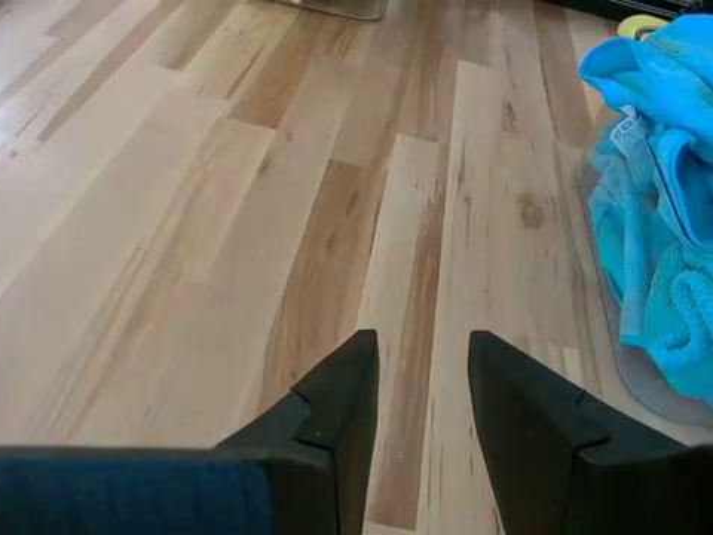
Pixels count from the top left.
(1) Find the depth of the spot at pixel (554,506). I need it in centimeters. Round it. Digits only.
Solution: 6
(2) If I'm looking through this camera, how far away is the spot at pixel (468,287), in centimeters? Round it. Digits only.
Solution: 30
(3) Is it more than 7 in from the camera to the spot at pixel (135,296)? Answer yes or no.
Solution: yes
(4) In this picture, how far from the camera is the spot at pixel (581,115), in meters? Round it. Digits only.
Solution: 0.44
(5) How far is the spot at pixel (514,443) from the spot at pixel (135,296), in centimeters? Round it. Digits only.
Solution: 23
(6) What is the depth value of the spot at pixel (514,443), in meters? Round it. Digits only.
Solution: 0.08
